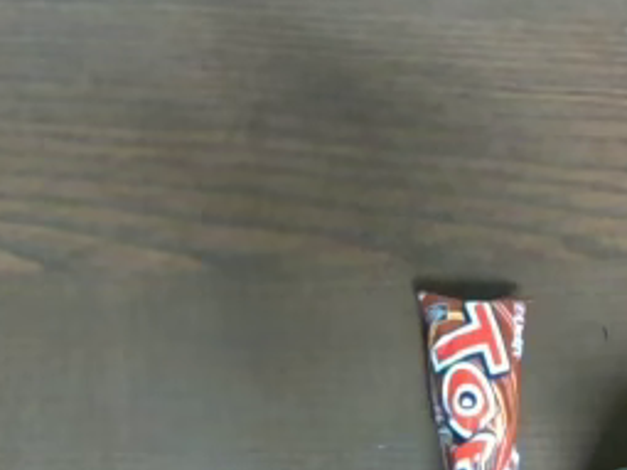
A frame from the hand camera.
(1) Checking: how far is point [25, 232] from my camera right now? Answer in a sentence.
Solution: From the viewpoint of this photo, point [25, 232] is 36.8 centimetres away.
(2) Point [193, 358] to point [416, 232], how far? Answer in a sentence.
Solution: The straight-line distance between point [193, 358] and point [416, 232] is 11.7 centimetres.
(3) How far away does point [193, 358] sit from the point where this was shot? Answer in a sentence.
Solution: The distance from the camera to point [193, 358] is 35.0 centimetres.
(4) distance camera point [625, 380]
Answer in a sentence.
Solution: Looking through the camera, point [625, 380] is about 35.2 centimetres away.
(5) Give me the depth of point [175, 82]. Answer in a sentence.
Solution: The camera is separated from point [175, 82] by 39.7 centimetres.
